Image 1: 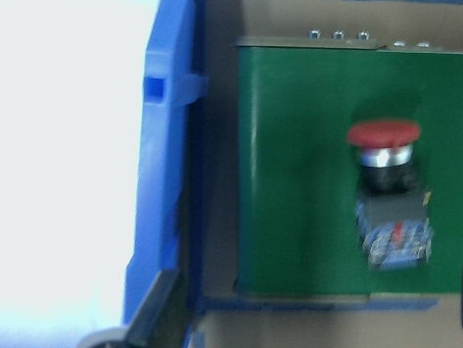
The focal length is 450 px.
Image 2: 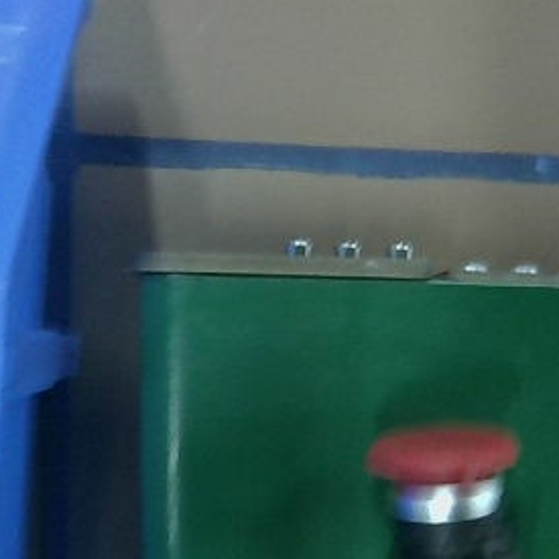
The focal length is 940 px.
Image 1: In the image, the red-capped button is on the right.
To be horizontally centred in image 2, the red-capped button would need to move left.
